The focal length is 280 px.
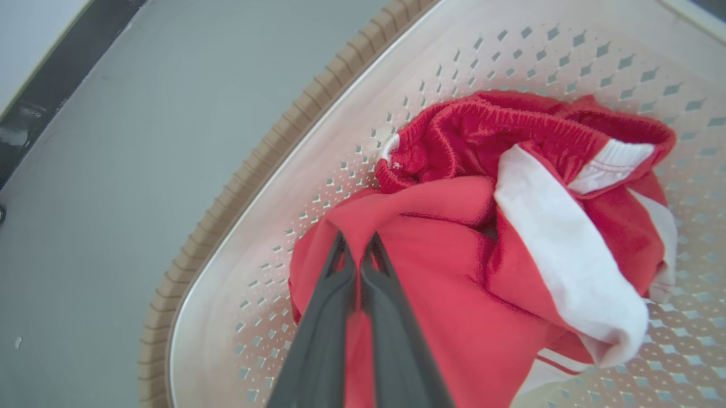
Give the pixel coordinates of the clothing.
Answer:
(453,255)

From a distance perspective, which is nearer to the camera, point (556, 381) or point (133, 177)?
point (556, 381)

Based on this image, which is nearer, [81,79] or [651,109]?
[651,109]

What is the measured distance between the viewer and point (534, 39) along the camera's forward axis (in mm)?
149

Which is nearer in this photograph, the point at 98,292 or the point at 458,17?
the point at 458,17

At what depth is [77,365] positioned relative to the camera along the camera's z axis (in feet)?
1.189

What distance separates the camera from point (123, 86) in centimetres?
39.3

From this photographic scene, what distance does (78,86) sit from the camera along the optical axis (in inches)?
15.46

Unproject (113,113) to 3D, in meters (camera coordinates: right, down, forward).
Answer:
(-0.373, -0.154, 0.393)

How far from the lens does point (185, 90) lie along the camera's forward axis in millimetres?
366

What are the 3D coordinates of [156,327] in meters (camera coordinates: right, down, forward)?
(-0.099, 0.054, 0.128)

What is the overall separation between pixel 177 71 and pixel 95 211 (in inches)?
9.29

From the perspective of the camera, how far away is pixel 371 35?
0.394 ft

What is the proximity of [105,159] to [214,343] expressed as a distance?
0.402 metres

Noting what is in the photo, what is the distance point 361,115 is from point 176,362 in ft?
0.540

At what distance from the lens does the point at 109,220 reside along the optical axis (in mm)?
375

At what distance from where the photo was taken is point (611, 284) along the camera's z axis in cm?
10.8

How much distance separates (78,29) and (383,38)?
19.54 inches
